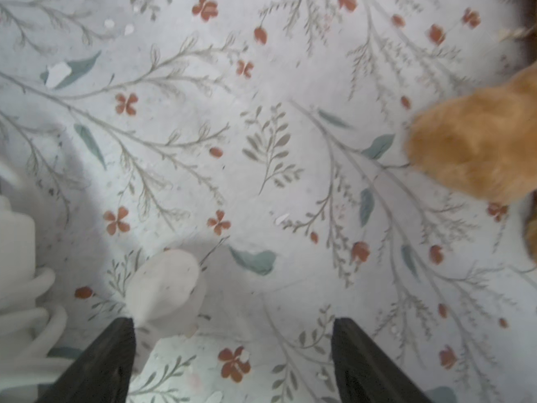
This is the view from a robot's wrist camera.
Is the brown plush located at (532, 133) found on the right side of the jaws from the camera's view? yes
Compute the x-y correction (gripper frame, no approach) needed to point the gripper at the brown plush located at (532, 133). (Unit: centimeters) right 15.2, up 4.4
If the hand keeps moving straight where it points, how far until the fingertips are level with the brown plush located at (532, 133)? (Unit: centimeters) 7.4
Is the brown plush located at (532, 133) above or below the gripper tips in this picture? above
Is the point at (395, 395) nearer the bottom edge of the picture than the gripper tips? yes
